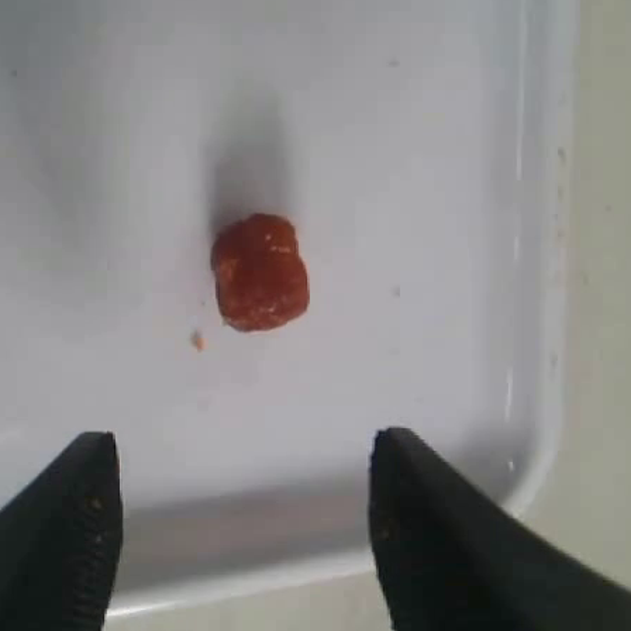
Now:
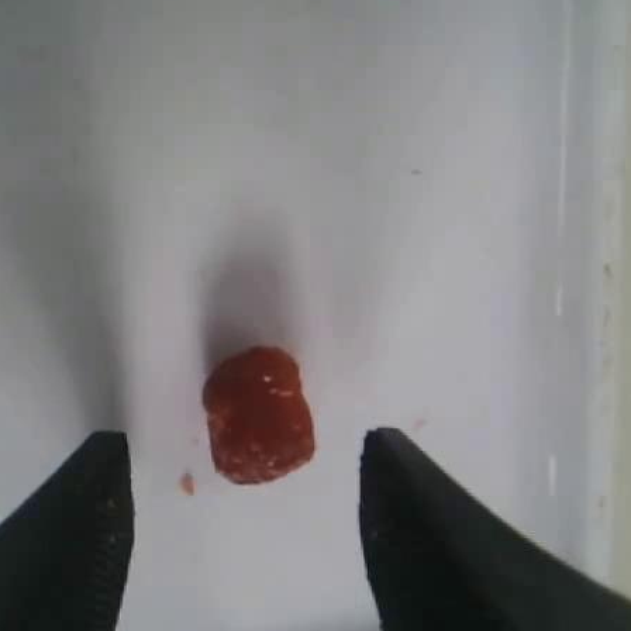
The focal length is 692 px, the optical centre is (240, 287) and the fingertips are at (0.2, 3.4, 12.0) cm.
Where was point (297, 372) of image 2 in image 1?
[294, 233]
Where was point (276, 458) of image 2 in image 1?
[277, 306]
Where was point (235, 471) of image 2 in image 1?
[242, 316]
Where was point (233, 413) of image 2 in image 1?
[239, 265]
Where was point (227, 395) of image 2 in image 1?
[234, 250]
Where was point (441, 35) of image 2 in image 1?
out of view
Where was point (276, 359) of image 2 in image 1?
[275, 223]
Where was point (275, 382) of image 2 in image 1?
[275, 240]
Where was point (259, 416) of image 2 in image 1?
[262, 268]
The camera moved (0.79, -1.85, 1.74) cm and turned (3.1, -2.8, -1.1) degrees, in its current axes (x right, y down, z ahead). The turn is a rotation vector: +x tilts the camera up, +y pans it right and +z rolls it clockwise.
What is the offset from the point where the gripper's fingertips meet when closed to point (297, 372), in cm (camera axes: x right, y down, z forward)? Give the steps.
Match in image 1: (294, 233)
Lens distortion: small
Corrected for the turn = (294, 233) rotated by (-3.1, 2.8, 1.1) degrees = (329, 272)
Parallax in y = 272 - 372 = -100 px
Pixels from centre = 272 - 287 = -15 px
Depth = (focal length * move down - pixels from centre * move ahead) / parallax = (692 * (-1.85) - (-15) * 1.74) / (-100) = (-1280.2 - (-26.1)) / (-100) = -1254.1 / (-100) = 12.5 cm
Right of the camera = (x - centre x) * depth / focal length = (297 - 240) * 12.5 / 692 = 1.0 cm
Down from the camera = (y - centre y) * depth / focal length = (372 - 287) * 12.5 / 692 = 1.5 cm
Offset = (right, down, depth) - fingertips = (1.0, 1.5, 12.5) - (0.2, 3.4, 12.0) = (0.8, -1.9, 0.5) cm
Would the fingertips close on that exact spot? maybe
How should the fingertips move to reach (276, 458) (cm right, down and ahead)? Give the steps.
Match in image 1: (277, 306)
Lens distortion: small
Corrected for the turn = (277, 306) rotated by (-3.1, 2.8, 1.1) degrees = (310, 345)
Parallax in y = 345 - 458 = -113 px
Pixels from centre = 345 - 287 = 58 px
Depth = (focal length * move down - pixels from centre * move ahead) / parallax = (692 * (-1.85) - 58 * 1.74) / (-113) = (-1280.2 - 100.92) / (-113) = -1381.12 / (-113) = 12.2 cm
Right of the camera = (x - centre x) * depth / focal length = (276 - 240) * 12.2 / 692 = 0.6 cm
Down from the camera = (y - centre y) * depth / focal length = (458 - 287) * 12.2 / 692 = 3.0 cm
Offset = (right, down, depth) - fingertips = (0.6, 3.0, 12.2) - (0.2, 3.4, 12.0) = (0.4, -0.4, 0.2) cm
Would the fingertips close on that exact spot? yes
